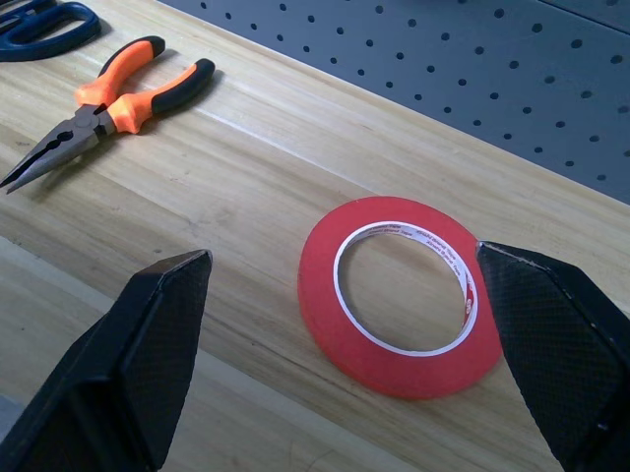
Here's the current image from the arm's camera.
Check which of point x=474, y=172 and point x=260, y=219 is farther from the camera. Tell me briefly.
From the camera's viewpoint, the farther of point x=474, y=172 and point x=260, y=219 is point x=474, y=172.
Of point x=252, y=411 and point x=424, y=173, which one is farther from the camera? Tell me briefly.
Measured from the camera, the farther of point x=424, y=173 and point x=252, y=411 is point x=424, y=173.
How far is point x=329, y=366 from where the picture was taken? Tell me briefly.
The camera sees point x=329, y=366 at a depth of 18.3 centimetres.
